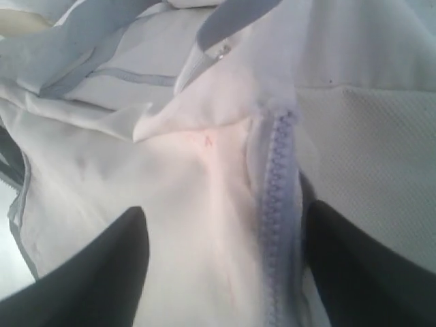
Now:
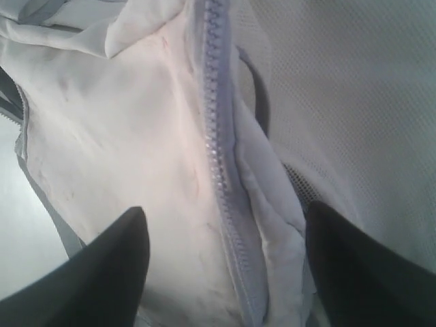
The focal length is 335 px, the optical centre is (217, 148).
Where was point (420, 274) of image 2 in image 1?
on the gripper
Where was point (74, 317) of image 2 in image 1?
on the gripper
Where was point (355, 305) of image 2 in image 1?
on the gripper
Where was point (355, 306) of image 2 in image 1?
on the gripper
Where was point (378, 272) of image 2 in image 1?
on the gripper
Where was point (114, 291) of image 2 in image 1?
on the gripper
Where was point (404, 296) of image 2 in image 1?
on the gripper
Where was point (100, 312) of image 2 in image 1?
on the gripper
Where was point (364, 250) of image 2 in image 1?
on the gripper
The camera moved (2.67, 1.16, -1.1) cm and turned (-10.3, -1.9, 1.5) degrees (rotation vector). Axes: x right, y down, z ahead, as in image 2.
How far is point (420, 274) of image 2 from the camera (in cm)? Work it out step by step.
Same point in image 1: it moves with the camera, so can't triangulate
Depth ~ 7.3 cm
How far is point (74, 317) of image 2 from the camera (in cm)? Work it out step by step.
Same point in image 1: it moves with the camera, so can't triangulate
Depth ~ 6.6 cm
